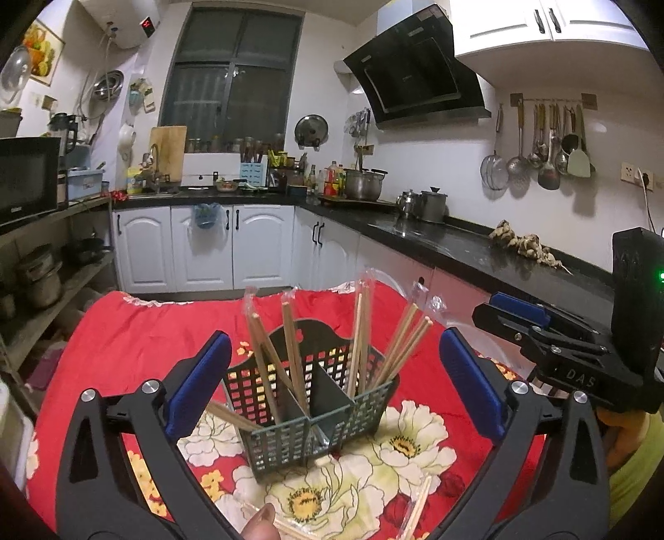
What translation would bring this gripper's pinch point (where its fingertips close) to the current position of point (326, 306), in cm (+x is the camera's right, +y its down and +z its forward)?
(-1.2, 6.4, 47.0)

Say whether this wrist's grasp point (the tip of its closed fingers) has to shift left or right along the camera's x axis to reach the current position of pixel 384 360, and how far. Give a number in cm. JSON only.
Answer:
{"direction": "right", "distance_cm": 5.9}

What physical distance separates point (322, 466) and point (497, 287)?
444 millimetres

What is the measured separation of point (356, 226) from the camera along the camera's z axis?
0.952 metres

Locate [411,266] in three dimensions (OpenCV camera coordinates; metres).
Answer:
(0.231, 0.007, 0.717)

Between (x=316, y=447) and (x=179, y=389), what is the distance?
24.4 centimetres

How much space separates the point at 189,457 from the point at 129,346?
265 mm

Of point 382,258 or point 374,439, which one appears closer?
point 374,439

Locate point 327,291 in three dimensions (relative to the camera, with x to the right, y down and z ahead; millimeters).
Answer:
(-12, 74, 707)

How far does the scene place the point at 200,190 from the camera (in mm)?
1710

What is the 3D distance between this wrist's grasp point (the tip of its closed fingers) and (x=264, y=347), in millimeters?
120

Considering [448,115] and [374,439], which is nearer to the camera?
[374,439]

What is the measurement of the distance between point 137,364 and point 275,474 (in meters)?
0.291

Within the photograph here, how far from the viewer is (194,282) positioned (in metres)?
1.572

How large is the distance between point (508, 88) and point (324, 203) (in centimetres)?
116.6

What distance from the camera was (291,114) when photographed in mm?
1951

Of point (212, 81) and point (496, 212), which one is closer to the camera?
point (496, 212)

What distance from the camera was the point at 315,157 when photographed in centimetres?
214.8

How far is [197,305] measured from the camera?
0.536m

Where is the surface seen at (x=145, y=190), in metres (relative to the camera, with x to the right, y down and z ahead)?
(-1.485, -0.588, 1.578)

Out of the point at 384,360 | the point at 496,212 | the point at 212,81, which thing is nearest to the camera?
the point at 384,360

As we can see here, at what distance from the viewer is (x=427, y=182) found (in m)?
1.341

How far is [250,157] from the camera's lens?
1957 mm

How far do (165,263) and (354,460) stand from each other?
1.653 metres

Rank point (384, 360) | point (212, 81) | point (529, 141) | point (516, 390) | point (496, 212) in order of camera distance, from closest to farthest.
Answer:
point (516, 390), point (384, 360), point (529, 141), point (496, 212), point (212, 81)

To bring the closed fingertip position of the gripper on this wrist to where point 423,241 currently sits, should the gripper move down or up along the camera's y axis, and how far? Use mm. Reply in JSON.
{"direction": "up", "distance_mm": 101}

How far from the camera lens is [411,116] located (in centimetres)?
126.9
